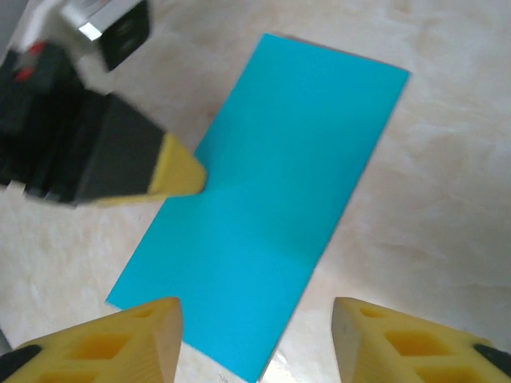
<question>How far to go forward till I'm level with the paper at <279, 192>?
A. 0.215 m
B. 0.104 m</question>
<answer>B</answer>
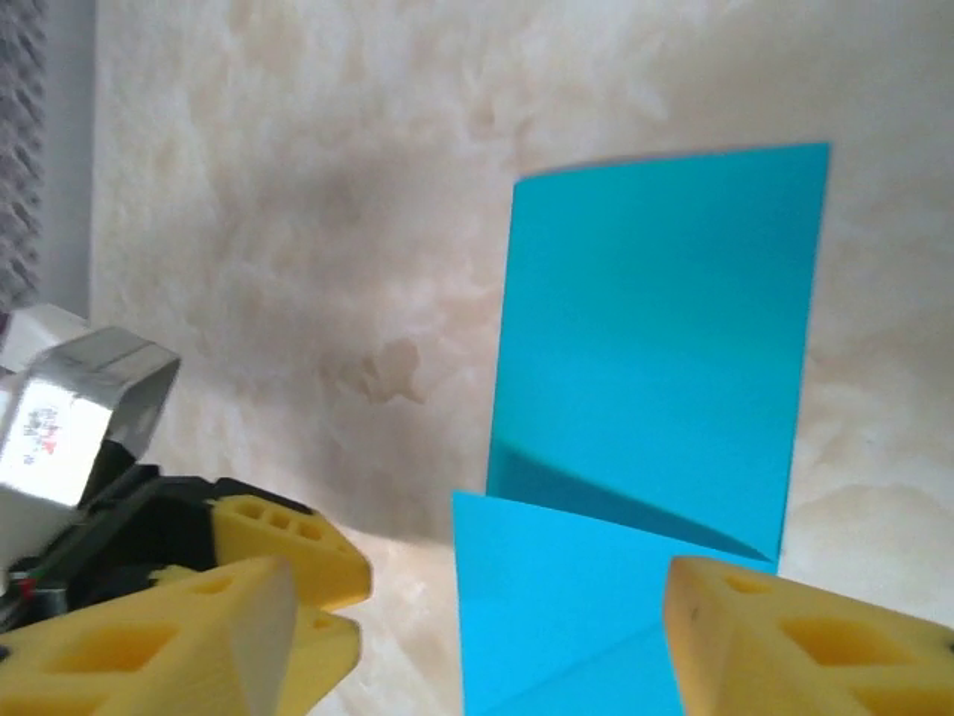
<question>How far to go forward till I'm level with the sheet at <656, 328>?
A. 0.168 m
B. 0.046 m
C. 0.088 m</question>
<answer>C</answer>
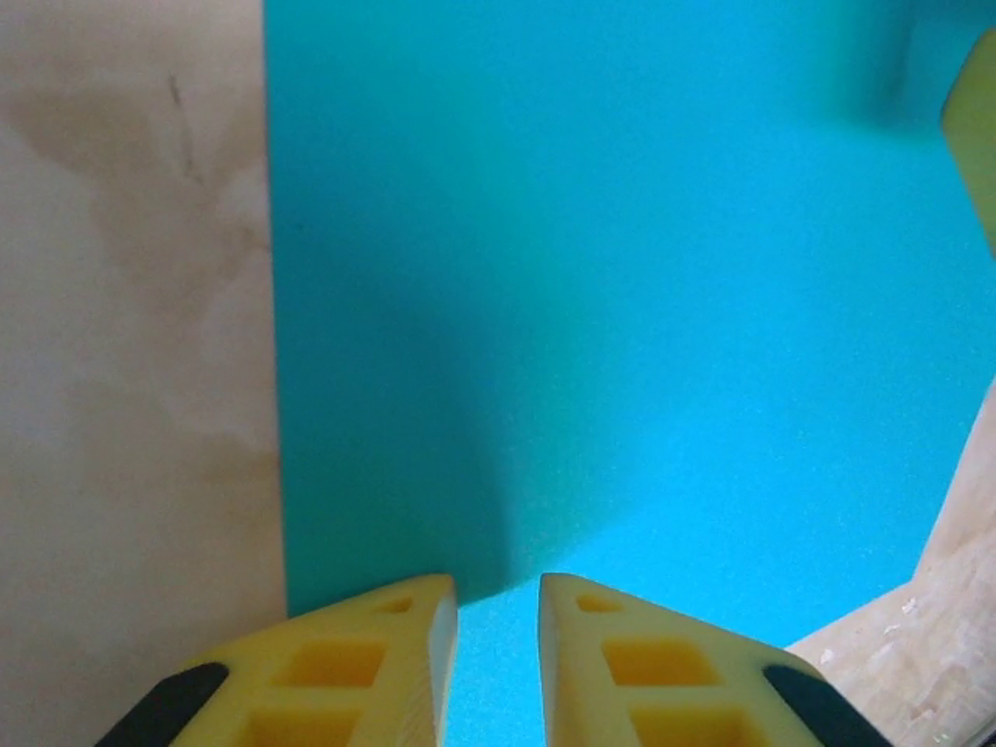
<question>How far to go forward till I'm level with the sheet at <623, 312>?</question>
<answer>0.019 m</answer>
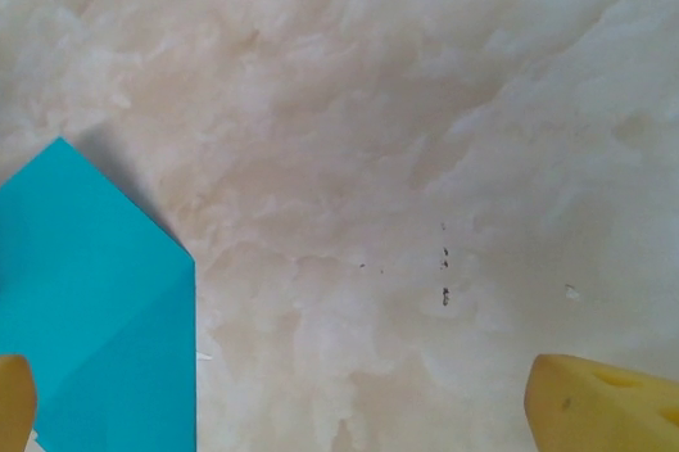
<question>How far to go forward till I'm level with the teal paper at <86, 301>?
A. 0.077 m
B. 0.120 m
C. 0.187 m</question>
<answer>B</answer>
